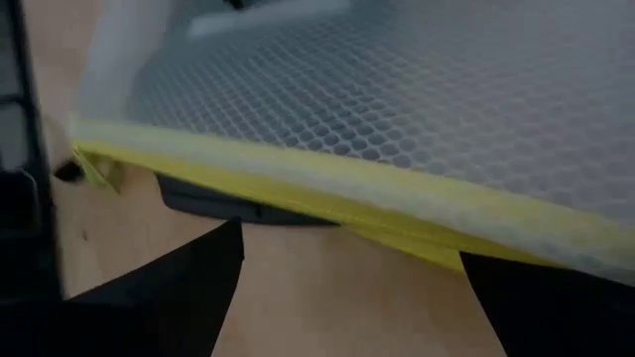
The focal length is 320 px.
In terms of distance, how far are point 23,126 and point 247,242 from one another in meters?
0.207

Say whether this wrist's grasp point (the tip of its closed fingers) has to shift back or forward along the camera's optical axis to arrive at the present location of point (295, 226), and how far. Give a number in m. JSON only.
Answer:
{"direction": "forward", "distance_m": 0.035}

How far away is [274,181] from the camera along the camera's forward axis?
0.102 meters

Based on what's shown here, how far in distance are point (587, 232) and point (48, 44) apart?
0.322 m

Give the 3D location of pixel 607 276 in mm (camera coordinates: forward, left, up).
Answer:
(69, -63, -21)

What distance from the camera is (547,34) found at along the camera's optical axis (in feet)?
0.382

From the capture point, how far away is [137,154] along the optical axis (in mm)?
135

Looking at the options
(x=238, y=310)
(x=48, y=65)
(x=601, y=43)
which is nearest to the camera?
(x=601, y=43)

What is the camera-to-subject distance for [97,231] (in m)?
0.191

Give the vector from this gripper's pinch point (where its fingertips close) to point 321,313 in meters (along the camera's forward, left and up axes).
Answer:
(0.026, 0.009, -0.038)

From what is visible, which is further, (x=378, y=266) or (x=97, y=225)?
(x=97, y=225)

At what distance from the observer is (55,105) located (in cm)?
22.0

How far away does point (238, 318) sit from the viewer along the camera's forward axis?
14.9 centimetres

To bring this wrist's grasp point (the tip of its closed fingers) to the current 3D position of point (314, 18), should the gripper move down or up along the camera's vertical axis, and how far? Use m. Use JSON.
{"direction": "up", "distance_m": 0.093}

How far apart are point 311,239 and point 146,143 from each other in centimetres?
8.0

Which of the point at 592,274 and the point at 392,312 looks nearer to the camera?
the point at 592,274

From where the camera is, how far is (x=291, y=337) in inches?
5.47

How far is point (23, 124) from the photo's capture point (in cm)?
23.0

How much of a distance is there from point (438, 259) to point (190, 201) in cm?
11.9

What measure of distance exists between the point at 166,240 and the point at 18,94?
0.184 metres

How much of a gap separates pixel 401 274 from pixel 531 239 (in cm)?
5.8

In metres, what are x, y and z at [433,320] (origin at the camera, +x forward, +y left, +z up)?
(0.120, -0.043, -0.053)

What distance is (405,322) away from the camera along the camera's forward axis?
0.123 meters

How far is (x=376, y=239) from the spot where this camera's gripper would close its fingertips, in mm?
24

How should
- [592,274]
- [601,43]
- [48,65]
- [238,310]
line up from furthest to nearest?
[48,65] > [238,310] > [601,43] > [592,274]

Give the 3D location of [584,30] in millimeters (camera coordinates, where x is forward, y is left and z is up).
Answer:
(112, -94, 53)

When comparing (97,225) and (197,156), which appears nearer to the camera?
(197,156)
